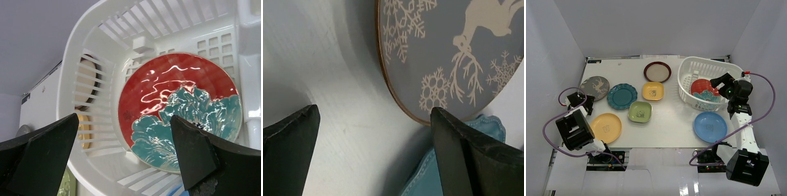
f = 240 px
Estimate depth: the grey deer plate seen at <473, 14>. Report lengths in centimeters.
Estimated at 21.4 cm.
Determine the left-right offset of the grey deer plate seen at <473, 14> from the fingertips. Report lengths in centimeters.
Roughly 8.6 cm right for the grey deer plate seen at <473, 14>.
